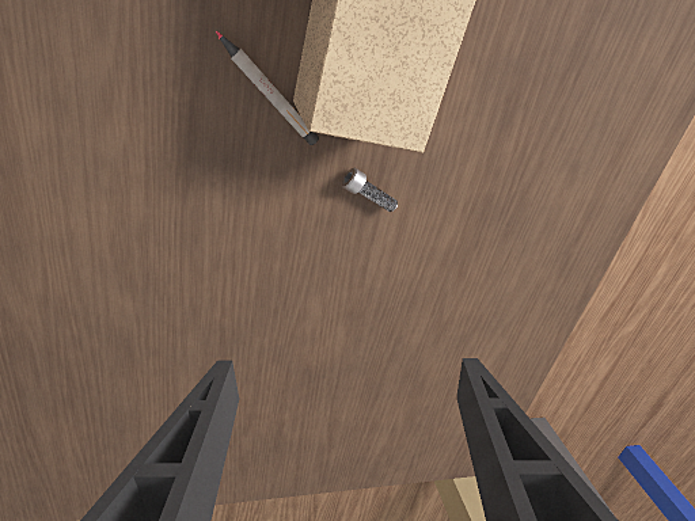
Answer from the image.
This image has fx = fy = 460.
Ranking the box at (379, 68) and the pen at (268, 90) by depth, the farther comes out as the pen.
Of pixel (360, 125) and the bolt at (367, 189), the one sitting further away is the bolt at (367, 189).
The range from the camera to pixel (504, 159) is 402 millimetres.
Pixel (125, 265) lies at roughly 374 millimetres from the camera.
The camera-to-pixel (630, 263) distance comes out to 1566 millimetres.
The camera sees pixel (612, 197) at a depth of 454 millimetres.
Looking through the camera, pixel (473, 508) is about 1621 millimetres away.
